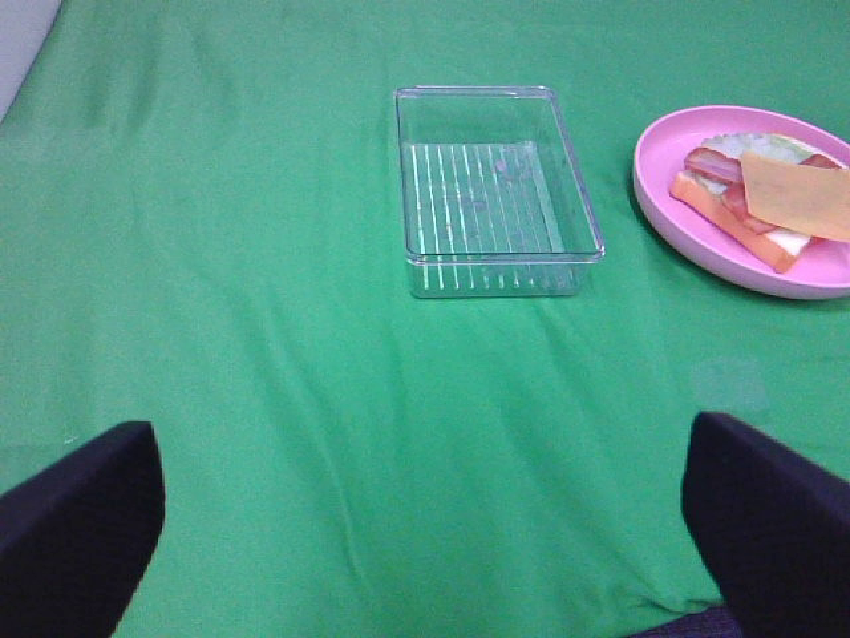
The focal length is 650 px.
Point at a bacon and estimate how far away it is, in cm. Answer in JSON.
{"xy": [707, 162], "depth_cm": 53.0}
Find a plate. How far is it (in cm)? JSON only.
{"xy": [818, 275], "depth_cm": 48.8}
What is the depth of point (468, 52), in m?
0.669
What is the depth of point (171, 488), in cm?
36.5
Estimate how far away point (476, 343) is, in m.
0.439
